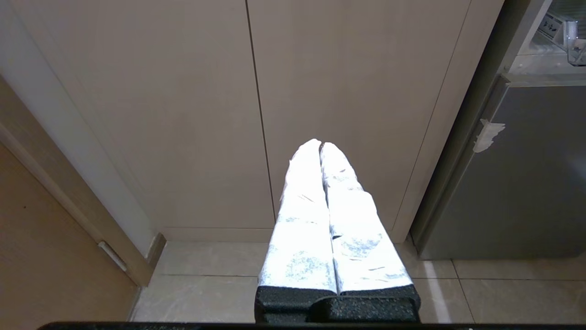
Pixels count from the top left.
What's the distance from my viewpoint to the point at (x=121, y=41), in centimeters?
Approximately 66.6 centimeters.
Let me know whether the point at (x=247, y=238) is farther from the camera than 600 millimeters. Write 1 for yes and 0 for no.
1
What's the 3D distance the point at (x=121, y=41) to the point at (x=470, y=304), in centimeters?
~133.8 centimeters
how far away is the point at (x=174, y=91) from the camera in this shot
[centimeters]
Roughly 76.0 centimeters.
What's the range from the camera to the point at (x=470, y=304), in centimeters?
Maybe 105.6 centimeters.
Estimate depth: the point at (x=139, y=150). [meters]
The camera is 0.905 meters from the point at (x=139, y=150).
